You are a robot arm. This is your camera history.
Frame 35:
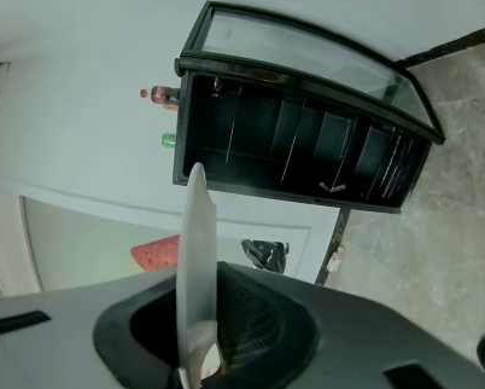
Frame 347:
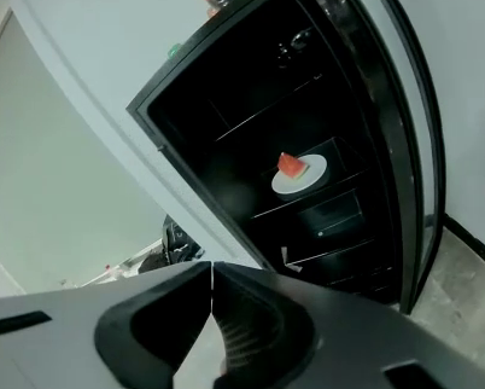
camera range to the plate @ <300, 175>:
0.481 meters
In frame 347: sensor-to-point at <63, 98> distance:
0.555 meters
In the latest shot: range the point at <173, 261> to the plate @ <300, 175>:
0.870 meters
